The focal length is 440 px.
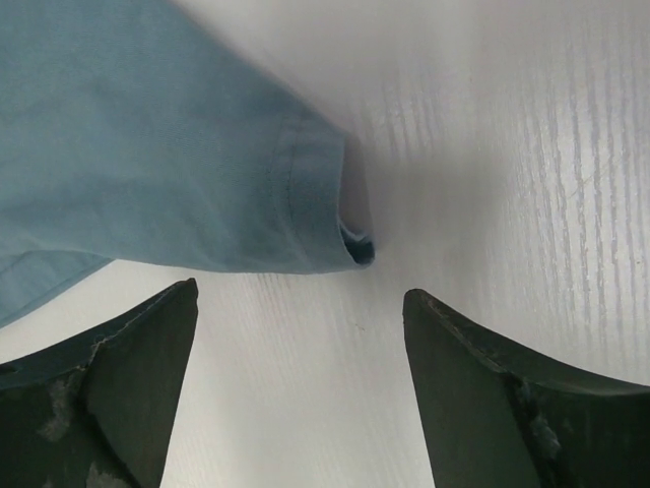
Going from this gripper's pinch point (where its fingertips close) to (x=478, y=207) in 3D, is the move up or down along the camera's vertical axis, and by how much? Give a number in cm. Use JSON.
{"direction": "up", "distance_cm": 3.0}

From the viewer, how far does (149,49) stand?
17.9cm

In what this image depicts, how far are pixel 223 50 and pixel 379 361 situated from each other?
0.462 ft

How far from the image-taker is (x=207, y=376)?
8.50 inches

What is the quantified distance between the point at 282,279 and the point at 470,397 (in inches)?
4.36

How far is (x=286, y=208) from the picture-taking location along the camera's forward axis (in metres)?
0.171

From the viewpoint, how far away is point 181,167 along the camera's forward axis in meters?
0.187

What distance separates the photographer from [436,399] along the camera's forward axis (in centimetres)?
11.4

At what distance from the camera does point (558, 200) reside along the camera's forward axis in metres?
0.151

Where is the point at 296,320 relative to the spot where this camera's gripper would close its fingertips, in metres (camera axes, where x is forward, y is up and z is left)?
(0.043, -0.016, 0.004)

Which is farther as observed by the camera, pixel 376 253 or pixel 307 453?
pixel 307 453

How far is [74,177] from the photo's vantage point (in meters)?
0.208

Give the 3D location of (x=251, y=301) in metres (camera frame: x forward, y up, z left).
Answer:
(0.196, -0.026, 0.033)

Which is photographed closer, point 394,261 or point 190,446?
point 394,261

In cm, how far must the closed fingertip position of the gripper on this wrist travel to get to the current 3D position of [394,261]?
4.4

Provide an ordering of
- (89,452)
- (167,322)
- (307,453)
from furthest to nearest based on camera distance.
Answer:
(307,453) > (167,322) > (89,452)

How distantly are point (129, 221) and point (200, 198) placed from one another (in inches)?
1.64

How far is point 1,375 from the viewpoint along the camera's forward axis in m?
0.068

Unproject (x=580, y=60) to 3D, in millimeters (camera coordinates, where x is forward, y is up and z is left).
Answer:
(139, 57, -79)

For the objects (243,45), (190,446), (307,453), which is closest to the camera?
(243,45)

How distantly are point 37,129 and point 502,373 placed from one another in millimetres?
228

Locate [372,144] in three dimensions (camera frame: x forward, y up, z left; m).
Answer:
(0.163, 0.037, -0.017)

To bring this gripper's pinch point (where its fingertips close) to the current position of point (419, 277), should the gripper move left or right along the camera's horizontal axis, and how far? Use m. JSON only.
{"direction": "right", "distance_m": 0.046}

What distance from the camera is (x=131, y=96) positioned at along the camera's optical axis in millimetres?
187

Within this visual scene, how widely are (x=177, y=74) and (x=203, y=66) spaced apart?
1.3 centimetres

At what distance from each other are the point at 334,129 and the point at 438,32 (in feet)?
0.156

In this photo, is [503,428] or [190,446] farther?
[190,446]
